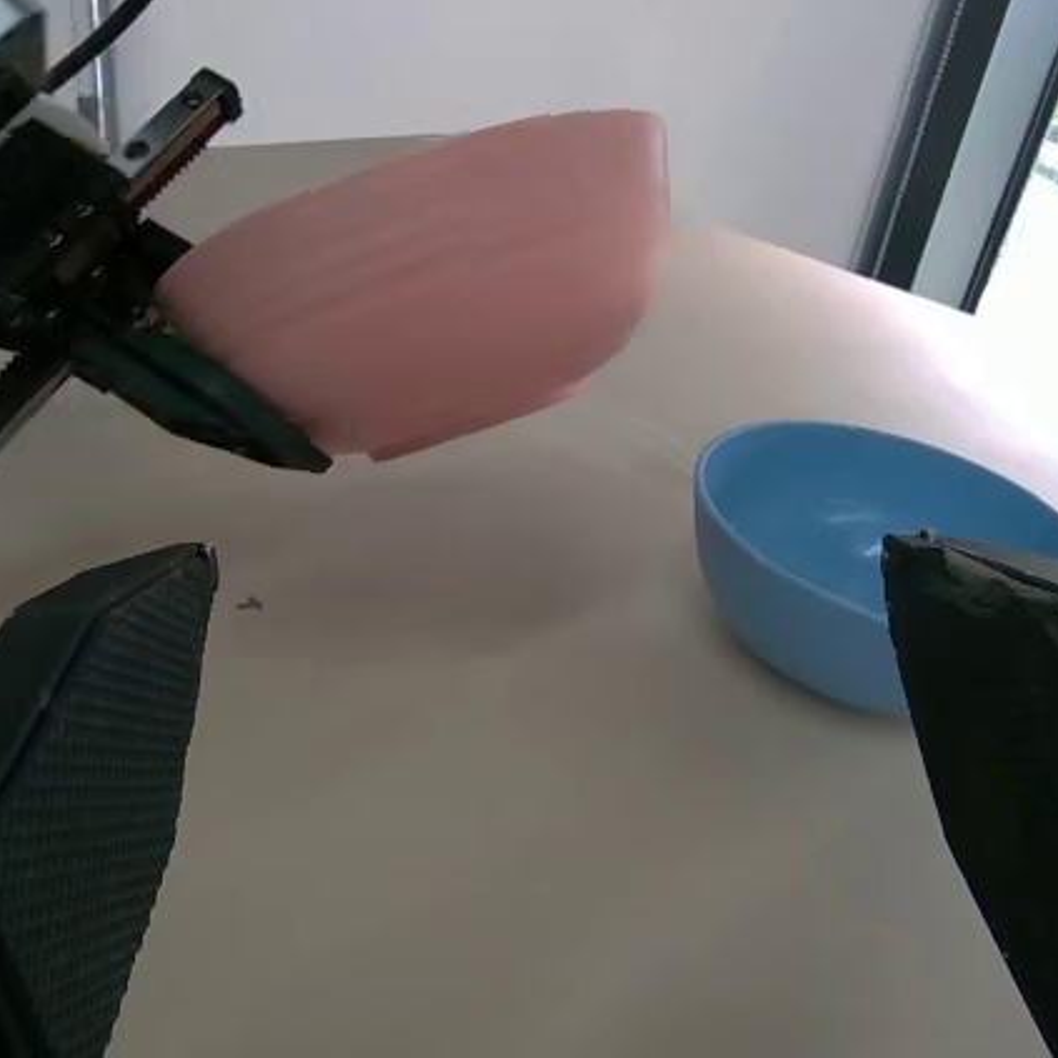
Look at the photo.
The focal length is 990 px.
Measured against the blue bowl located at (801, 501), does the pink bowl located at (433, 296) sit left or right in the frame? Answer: Left.
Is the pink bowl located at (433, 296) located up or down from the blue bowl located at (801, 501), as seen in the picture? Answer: Up.
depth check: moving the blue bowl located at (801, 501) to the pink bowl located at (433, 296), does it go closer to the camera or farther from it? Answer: Closer.
